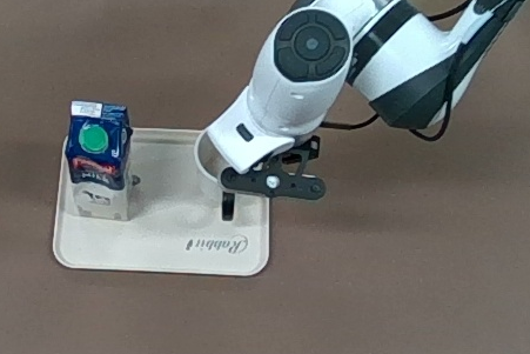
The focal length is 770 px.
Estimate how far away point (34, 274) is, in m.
1.099
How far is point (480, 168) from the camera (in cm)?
114.2
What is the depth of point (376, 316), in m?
1.066
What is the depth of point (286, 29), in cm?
69.9
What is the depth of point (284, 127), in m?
0.794
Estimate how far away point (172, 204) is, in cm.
113.2
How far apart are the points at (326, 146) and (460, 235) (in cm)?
22.8
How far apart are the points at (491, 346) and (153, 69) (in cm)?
63.0
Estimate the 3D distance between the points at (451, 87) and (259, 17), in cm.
56.0
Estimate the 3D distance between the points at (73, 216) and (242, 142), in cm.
36.5
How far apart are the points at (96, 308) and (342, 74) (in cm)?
52.6
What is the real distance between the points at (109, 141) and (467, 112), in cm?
58.0
